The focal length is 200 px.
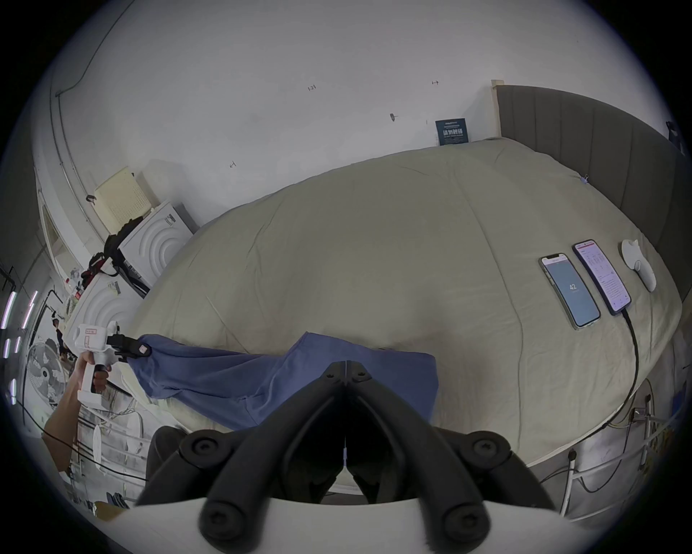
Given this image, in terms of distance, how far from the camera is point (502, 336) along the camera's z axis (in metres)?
0.214

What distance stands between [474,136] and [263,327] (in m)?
1.328

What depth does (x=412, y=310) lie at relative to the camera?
0.960 feet

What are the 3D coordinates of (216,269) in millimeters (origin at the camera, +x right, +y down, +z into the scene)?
(-439, -27, 607)

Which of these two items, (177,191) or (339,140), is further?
(177,191)

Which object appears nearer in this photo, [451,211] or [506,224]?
[506,224]

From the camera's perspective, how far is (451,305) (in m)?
0.274

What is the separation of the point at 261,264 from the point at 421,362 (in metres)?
0.455

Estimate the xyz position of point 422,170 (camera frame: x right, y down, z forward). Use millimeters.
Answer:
(263, -371, 616)

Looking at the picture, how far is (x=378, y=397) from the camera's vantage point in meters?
0.072

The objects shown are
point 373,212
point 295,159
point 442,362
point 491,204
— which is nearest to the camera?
point 442,362

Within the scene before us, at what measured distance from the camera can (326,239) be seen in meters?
0.491

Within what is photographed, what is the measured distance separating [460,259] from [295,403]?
1.134ft

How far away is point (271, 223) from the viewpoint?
69.0cm

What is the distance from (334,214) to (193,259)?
2.405ft

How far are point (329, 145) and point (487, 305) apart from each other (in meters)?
1.092

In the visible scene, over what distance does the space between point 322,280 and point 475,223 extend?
33.9 cm

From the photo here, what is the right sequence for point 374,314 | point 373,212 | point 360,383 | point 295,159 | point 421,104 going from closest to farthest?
1. point 360,383
2. point 374,314
3. point 373,212
4. point 421,104
5. point 295,159

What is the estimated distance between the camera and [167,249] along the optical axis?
3.484ft

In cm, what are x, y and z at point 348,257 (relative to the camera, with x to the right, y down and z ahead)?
(0.5, -4.1, 41.9)

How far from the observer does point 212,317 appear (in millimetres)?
436

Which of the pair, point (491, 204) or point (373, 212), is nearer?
point (491, 204)

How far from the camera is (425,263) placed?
0.342 m
